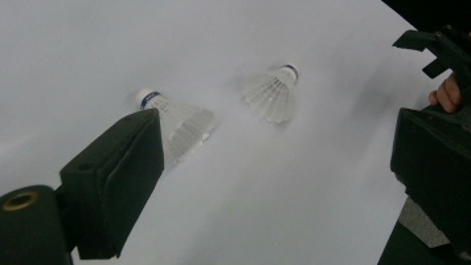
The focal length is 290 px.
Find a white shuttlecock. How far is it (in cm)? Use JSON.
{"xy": [269, 92], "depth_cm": 36.0}
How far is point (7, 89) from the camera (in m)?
0.273
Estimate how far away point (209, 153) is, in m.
0.305
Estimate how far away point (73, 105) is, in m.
0.285
